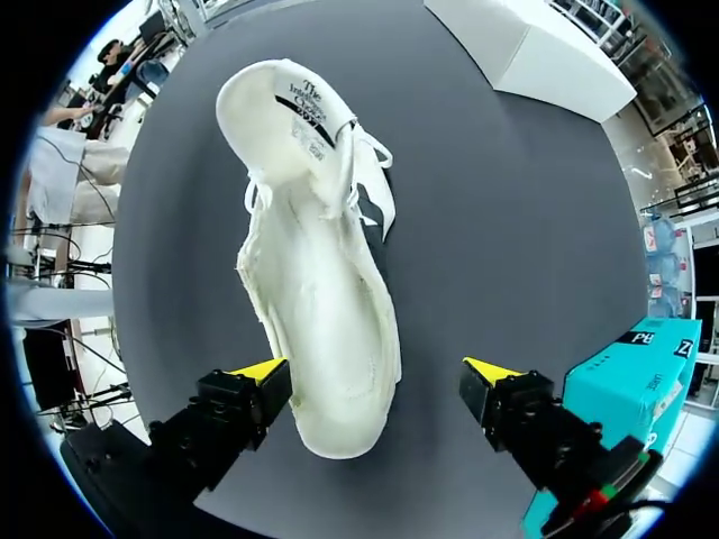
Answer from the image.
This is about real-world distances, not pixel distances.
[INFO] distance point column 427, row 115 to point column 518, row 176: 13 centimetres
[INFO] distance point column 444, row 312 to point column 426, row 328: 2 centimetres
[INFO] point column 402, row 407 distance from lens: 21 centimetres
[INFO] camera range to point column 398, row 274: 22 centimetres
[INFO] point column 426, row 328 depth: 21 centimetres
[INFO] point column 518, row 176 distance from viewpoint: 22 centimetres
[INFO] point column 427, row 115 distance from lens: 23 centimetres
